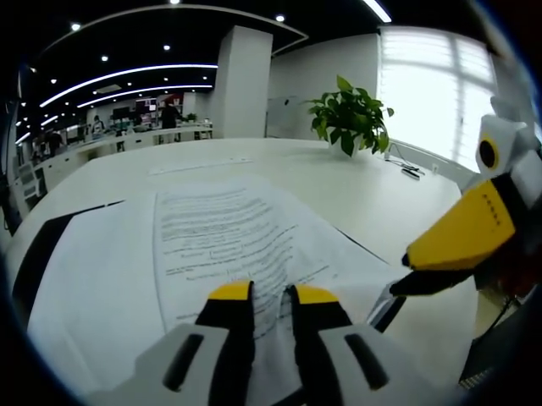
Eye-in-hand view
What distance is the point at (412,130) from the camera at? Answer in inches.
60.8

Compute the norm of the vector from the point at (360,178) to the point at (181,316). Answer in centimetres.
49.6

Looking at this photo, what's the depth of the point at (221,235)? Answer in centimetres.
17.0

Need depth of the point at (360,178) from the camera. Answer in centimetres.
45.3

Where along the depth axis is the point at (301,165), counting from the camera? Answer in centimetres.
50.4

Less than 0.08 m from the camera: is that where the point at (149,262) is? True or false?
False.

